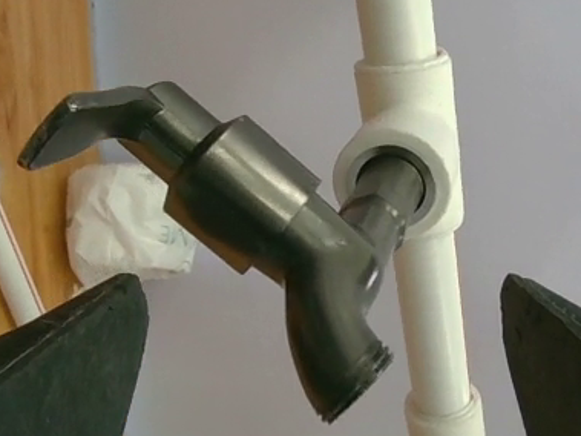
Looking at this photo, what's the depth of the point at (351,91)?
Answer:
67.7 centimeters
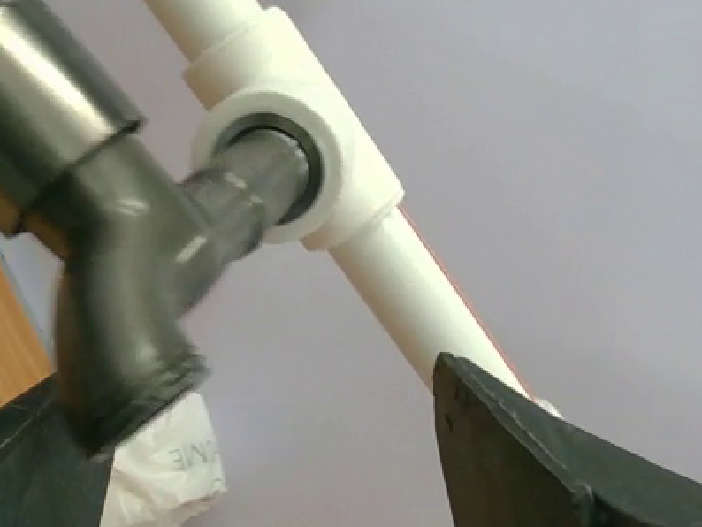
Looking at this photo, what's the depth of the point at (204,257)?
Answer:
12.0 centimeters
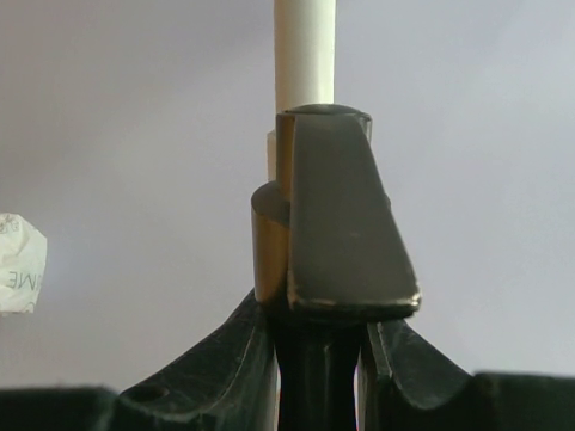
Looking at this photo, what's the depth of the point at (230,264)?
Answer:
65.8 centimeters
